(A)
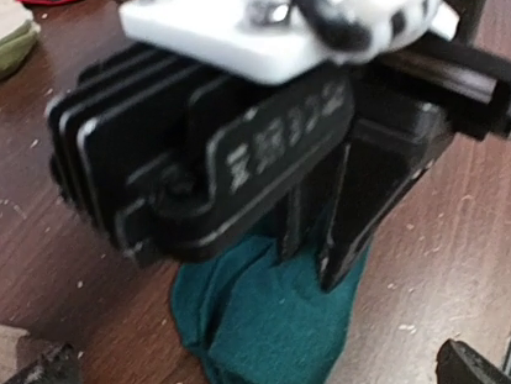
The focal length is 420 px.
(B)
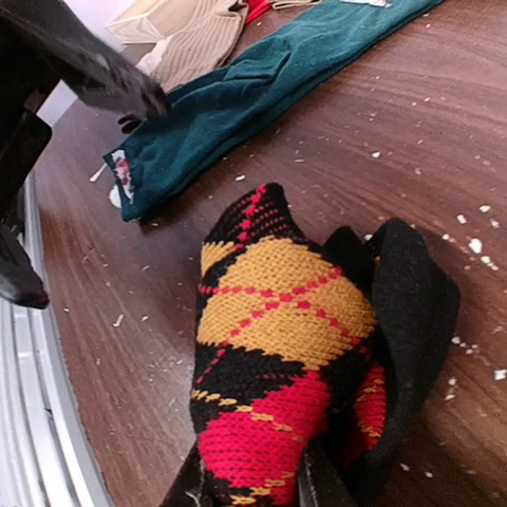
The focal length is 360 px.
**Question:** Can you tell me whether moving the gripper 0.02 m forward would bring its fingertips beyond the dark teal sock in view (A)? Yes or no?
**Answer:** No.

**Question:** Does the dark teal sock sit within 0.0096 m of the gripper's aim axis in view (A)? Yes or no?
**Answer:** No.

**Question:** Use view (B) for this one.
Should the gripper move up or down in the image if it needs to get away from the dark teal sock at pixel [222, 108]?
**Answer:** Down.

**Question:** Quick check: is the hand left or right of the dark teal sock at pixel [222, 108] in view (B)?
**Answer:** Right.

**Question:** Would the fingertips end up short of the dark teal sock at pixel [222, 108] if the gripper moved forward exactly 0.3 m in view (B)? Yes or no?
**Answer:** No.

